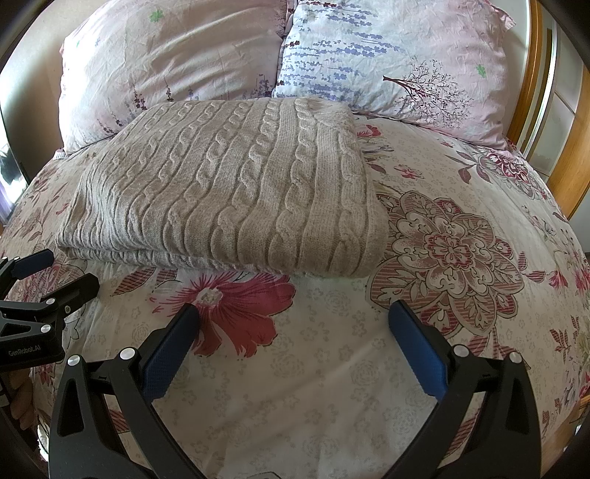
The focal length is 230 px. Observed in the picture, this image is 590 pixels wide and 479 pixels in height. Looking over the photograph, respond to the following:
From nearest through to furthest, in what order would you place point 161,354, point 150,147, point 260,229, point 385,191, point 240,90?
point 161,354 → point 260,229 → point 150,147 → point 385,191 → point 240,90

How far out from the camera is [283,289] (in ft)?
0.39

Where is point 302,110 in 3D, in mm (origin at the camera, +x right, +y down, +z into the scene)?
(6, -106, 165)

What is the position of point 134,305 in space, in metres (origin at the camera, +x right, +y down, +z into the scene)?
(-0.097, 0.040, 0.108)

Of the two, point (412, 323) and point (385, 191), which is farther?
point (385, 191)

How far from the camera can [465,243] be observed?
0.14 meters

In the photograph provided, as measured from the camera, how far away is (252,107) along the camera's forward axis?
7.09 inches

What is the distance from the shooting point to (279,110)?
17.4cm

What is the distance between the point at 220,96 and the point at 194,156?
0.727ft

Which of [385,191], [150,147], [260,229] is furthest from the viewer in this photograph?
[385,191]

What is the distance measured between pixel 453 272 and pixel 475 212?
87 mm

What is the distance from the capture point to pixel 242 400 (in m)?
0.08

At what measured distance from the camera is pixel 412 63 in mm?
201

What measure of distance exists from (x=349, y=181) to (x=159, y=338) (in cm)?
11.2

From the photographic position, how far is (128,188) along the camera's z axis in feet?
0.35

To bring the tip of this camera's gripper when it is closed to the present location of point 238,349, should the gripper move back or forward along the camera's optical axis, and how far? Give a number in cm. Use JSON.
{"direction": "back", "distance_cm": 3.2}

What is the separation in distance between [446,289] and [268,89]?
337 mm

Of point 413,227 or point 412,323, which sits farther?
point 413,227

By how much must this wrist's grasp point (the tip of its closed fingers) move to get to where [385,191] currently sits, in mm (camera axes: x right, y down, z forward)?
(72, -75, 41)

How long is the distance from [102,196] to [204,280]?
9.2 centimetres

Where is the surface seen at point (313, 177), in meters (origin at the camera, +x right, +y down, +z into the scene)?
(0.010, -0.032, 0.115)

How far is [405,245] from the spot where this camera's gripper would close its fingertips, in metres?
0.08

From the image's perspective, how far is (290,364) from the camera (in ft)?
0.30

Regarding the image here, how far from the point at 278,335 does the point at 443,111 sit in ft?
1.09

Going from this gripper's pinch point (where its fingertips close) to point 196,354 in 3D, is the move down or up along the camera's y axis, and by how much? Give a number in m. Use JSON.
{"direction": "down", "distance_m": 0.020}

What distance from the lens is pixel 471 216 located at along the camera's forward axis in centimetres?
15.5

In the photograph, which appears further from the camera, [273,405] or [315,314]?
[315,314]
